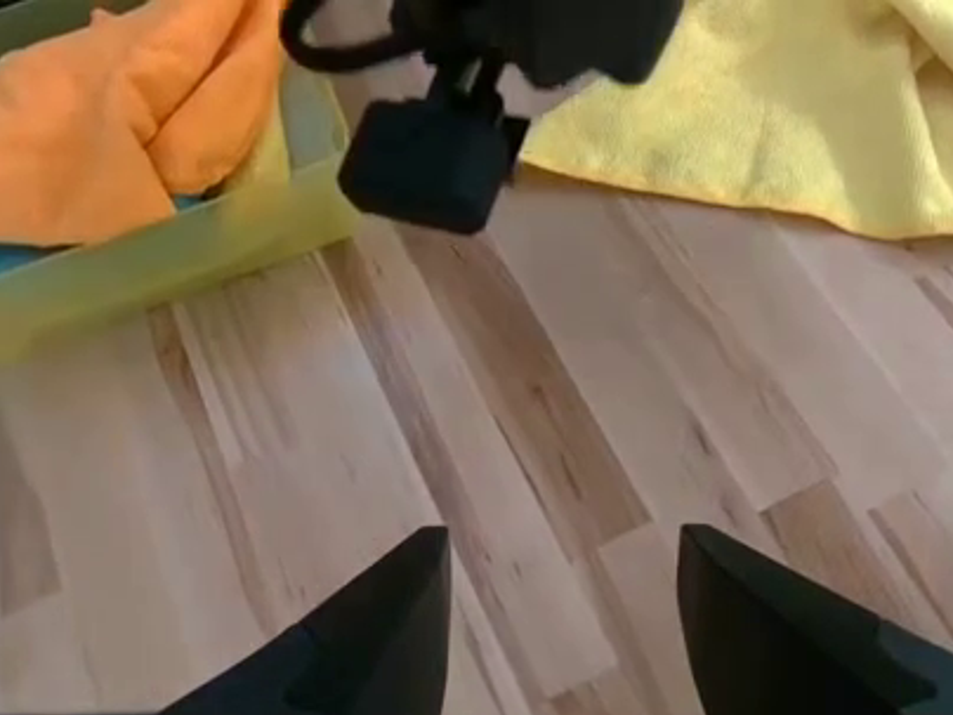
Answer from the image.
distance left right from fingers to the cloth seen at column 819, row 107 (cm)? 17.1 cm to the right
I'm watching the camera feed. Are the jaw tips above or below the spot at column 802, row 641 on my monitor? above
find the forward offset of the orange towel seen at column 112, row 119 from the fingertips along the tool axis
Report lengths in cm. approx. 27.7 cm
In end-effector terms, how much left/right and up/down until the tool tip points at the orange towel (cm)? 18.8 cm to the left, 6.6 cm up
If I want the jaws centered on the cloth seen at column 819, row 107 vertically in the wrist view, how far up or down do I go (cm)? 7.5 cm up
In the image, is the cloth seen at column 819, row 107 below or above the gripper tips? above
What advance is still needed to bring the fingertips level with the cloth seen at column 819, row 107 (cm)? approx. 37.4 cm
